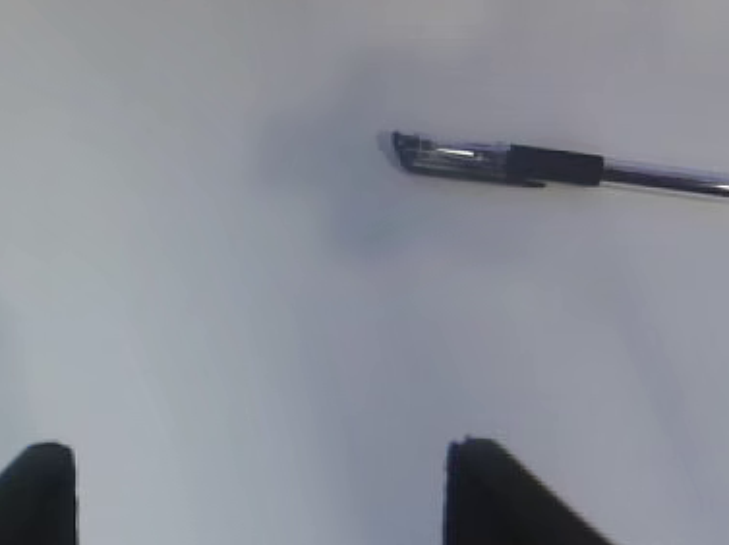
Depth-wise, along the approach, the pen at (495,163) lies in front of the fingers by 8 inches.
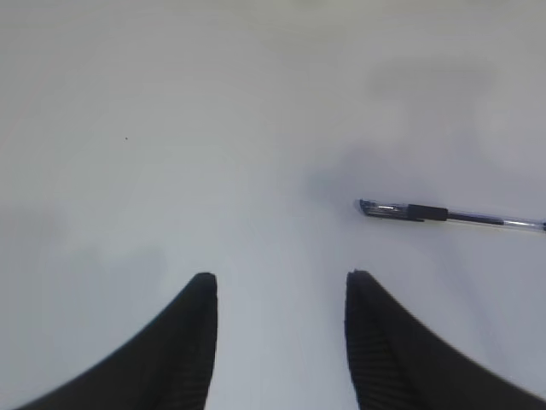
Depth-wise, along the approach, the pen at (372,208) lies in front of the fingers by 8 inches.
